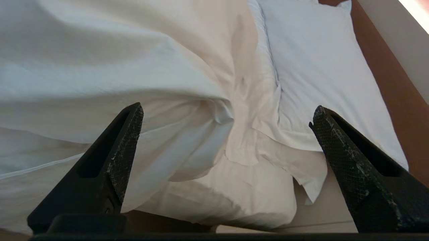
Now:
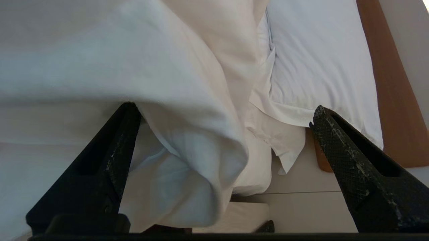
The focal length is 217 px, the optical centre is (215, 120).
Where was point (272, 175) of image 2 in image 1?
[298, 205]
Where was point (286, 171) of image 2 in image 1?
[312, 201]
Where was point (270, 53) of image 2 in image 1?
[277, 89]
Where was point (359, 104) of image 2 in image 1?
[369, 126]
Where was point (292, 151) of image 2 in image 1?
[315, 180]
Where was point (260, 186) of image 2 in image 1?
[284, 215]
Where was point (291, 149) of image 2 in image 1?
[314, 178]
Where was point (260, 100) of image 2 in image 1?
[270, 129]
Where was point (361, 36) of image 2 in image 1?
[362, 65]
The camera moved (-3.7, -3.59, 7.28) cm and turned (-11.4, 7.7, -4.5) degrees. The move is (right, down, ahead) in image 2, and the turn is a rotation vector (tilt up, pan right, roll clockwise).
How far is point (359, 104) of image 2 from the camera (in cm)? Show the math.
Same point in image 1: (369, 126)
Lens distortion: small
With the camera's turn undone = (369, 126) rotated by (11.4, -7.7, 4.5) degrees = (331, 94)
Shift in x = 331 − 359 = -28 px
Pixels from centre = 331 − 215 = 116 px
Depth = (focal length × move right − pixels from centre × move ahead) ÷ shift = (217 × (-3.7) − 116 × 7.28) ÷ (-28) = (-802.9 − 844.48) ÷ (-28) = -1647.38 ÷ (-28) = 58.8 cm
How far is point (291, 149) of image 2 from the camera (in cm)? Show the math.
Same point in image 1: (314, 178)
Lens distortion: small
With the camera's turn undone = (314, 178) rotated by (11.4, -7.7, 4.5) degrees = (275, 138)
Shift in x = 275 − 291 = -16 px
Pixels from centre = 275 − 215 = 60 px
Depth = (focal length × move right − pixels from centre × move ahead) ÷ shift = (217 × (-3.7) − 60 × 7.28) ÷ (-16) = (-802.9 − 436.8) ÷ (-16) = -1239.7 ÷ (-16) = 77.5 cm
